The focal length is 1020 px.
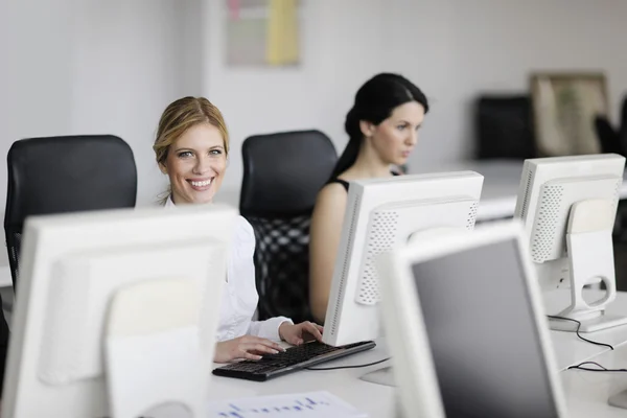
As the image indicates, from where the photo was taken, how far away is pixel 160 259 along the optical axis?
4.99 ft

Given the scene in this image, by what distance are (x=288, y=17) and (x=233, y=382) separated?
4.35 meters

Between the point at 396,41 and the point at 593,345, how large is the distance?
4917mm

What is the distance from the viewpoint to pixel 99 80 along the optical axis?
5.52 m

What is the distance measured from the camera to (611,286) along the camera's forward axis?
270 cm

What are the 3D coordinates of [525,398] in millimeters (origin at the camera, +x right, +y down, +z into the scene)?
(303, 272, 1467)

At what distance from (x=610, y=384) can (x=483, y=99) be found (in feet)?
18.9

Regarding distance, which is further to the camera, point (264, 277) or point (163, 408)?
point (264, 277)

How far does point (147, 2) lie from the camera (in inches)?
225

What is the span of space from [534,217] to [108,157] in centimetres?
117

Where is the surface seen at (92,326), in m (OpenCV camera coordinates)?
(-0.32, 0.17, 1.47)

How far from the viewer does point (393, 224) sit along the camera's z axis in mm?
1979

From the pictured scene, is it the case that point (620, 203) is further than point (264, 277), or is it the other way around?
point (620, 203)

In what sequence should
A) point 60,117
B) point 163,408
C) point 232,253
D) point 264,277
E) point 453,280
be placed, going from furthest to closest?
point 60,117, point 264,277, point 232,253, point 163,408, point 453,280

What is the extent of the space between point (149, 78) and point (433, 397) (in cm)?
471

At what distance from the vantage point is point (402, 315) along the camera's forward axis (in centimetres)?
126

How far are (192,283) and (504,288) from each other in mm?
470

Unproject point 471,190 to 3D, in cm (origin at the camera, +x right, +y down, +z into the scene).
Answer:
(33, -4, 215)

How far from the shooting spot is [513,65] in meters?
8.03

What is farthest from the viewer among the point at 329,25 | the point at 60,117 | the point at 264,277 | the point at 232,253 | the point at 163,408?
the point at 329,25

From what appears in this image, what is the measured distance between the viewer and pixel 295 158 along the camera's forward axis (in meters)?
3.34

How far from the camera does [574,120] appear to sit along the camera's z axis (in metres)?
7.90

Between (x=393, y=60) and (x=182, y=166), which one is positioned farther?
(x=393, y=60)
